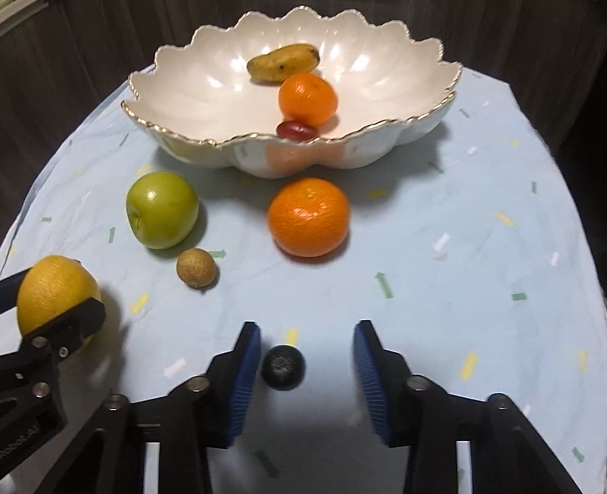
Checking: how far is the point at (x=226, y=346) from my camera right now? In centimeters, please. Just the number.
=> 13.9
Seen from the camera, which is farther off, the light blue cloth at (x=466, y=258) or the red cherry tomato at (x=296, y=130)?
=> red cherry tomato
How far apart, point to point, are the white scalloped bowl at (x=190, y=85) and the light blue cloth at (x=466, y=258)? In centimeters, please. Just the number.
=> 29.3
depth of the white scalloped bowl at (x=190, y=85)
In centimeters, please. Just the number.
=> 24.9
Of the brown longan at (x=196, y=268) and the small mango at (x=282, y=63), which lies nearer to the camera?
=> brown longan
